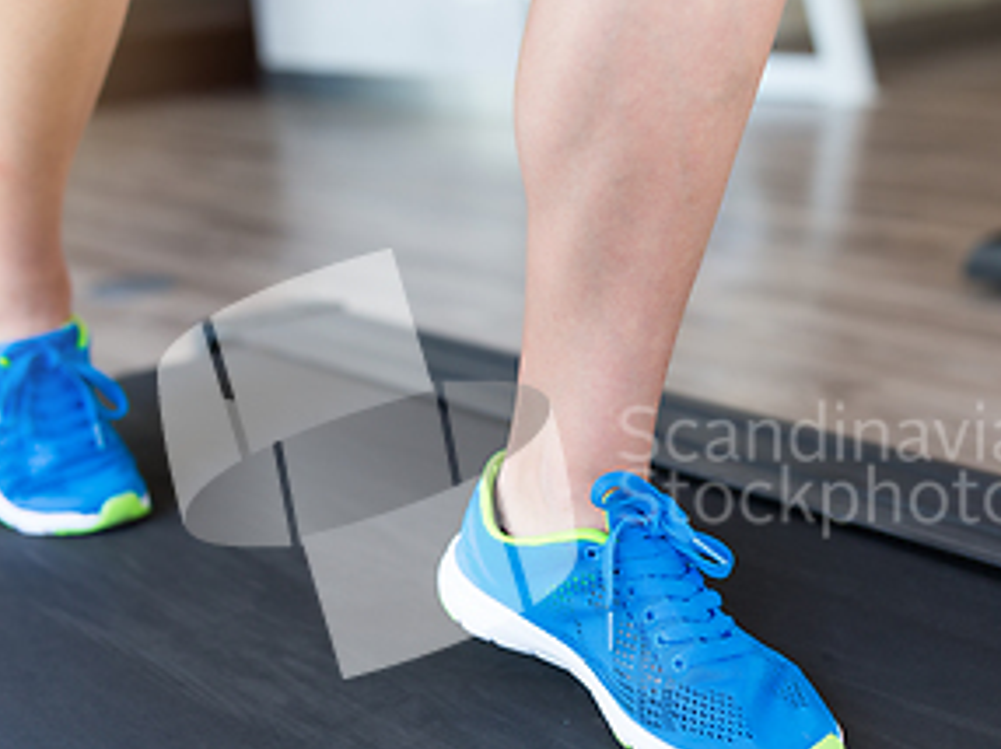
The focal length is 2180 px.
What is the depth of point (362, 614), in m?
1.189
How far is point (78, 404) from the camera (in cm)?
136.1
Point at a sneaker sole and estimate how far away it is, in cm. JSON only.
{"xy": [614, 712], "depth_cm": 105.4}
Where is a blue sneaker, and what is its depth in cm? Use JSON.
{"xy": [645, 638], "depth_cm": 104.7}
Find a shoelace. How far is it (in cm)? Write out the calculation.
Pixel: (666, 568)
Endpoints: (607, 474), (722, 659)
Apparent span = √((722 - 607)² + (659 - 474)²) = 218 px
Physical span ≈ 10.6 cm
Depth = focal length × physical span / apparent span = 2180 × 10.6 / 218 = 106.0 cm
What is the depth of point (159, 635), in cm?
118.1
